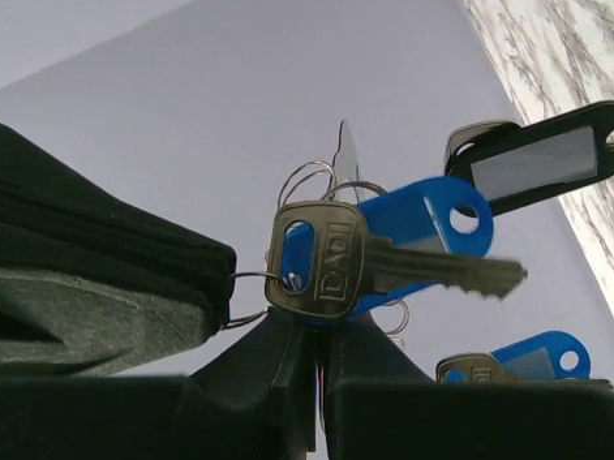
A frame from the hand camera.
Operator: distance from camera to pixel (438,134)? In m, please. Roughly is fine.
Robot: 0.74 m
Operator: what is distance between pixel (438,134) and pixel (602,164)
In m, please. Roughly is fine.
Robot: 0.64 m
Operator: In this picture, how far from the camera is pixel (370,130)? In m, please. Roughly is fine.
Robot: 0.76 m
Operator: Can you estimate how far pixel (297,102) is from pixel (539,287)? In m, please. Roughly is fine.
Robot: 0.44 m
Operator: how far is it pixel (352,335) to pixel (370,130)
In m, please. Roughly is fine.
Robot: 0.69 m
